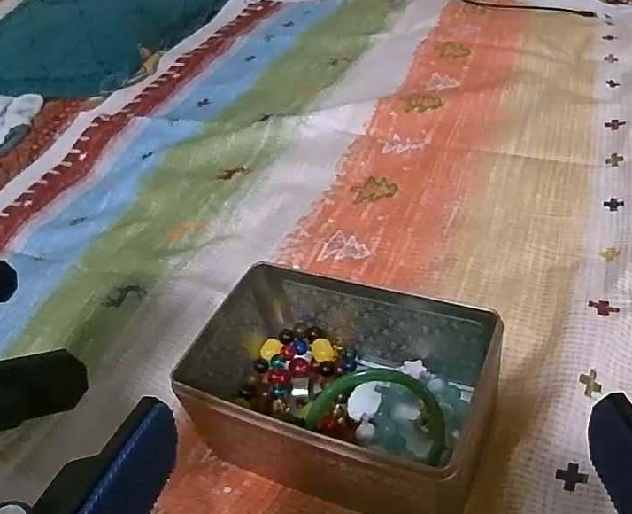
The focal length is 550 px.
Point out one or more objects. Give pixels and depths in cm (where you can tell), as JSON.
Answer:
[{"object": "green bangle", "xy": [384, 389]}, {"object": "teal pillow", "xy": [111, 9], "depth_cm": 76.7}, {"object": "open metal tin", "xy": [476, 434]}]

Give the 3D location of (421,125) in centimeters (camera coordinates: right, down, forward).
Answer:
(9.8, -12.5, 49.9)

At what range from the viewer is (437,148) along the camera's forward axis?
0.469 metres

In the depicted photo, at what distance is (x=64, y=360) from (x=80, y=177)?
1.576 feet

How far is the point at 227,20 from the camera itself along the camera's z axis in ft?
2.811

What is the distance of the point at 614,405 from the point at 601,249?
29.1 cm

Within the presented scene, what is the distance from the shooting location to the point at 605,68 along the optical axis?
53.5cm

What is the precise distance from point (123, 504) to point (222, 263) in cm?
32.5

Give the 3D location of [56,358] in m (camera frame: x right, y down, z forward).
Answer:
(-0.075, 0.028, 0.142)

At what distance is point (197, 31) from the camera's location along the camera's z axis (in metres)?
0.844

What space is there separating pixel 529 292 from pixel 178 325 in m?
0.238

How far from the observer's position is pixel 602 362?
0.917 feet

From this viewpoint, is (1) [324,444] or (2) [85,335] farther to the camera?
(2) [85,335]

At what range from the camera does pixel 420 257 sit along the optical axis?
0.379 meters

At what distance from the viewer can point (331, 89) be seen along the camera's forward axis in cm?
58.4

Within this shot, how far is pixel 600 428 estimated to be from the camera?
0.100 meters

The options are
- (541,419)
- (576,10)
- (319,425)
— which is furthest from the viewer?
(576,10)

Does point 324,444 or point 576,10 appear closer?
point 324,444
